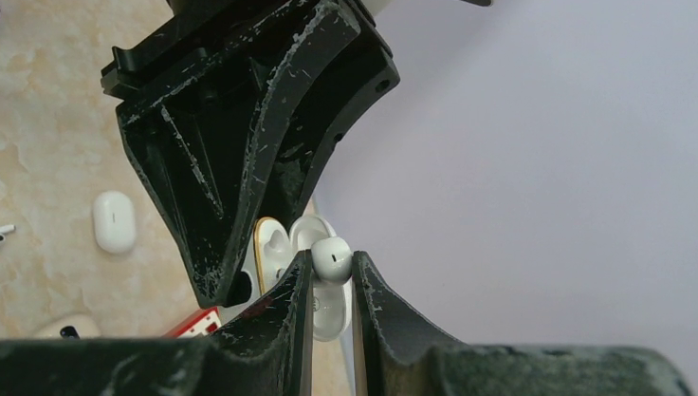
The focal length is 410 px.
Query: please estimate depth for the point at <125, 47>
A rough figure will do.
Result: 53 centimeters or so.
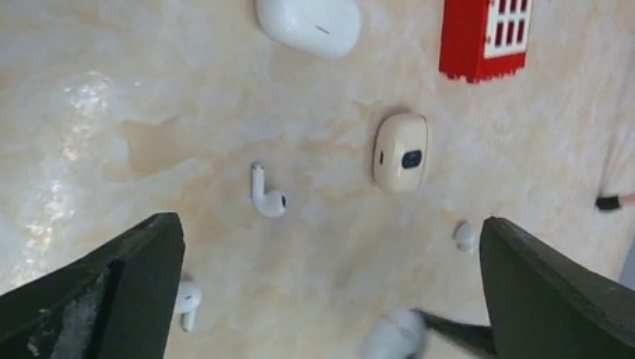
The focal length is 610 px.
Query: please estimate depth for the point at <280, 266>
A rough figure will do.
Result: 37 centimeters or so.
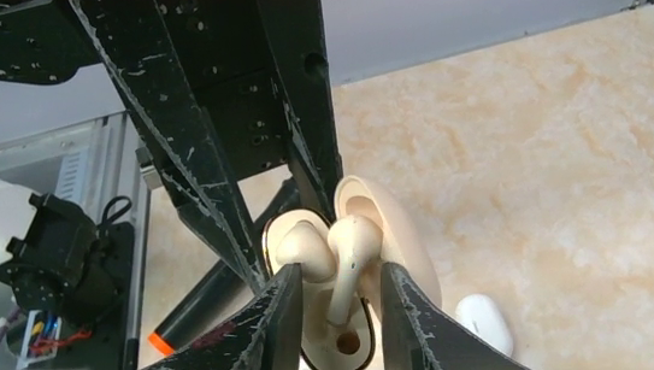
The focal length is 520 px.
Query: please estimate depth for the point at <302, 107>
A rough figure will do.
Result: 17 centimeters or so.
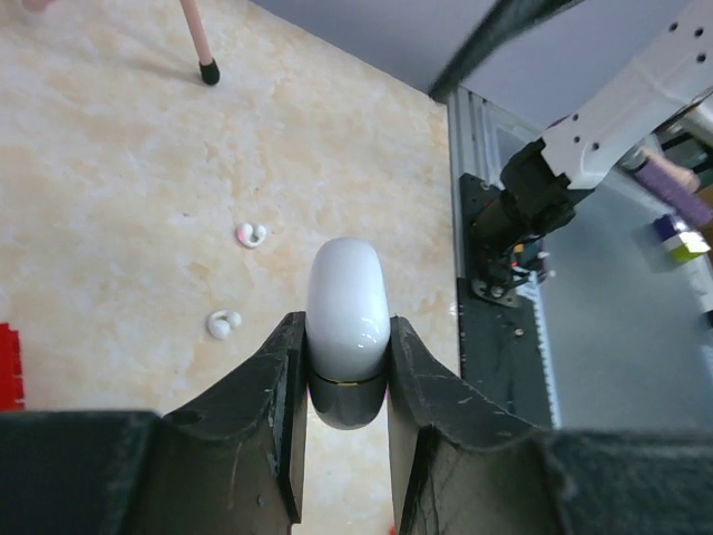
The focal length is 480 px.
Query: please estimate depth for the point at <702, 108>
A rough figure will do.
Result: 133 centimeters or so.
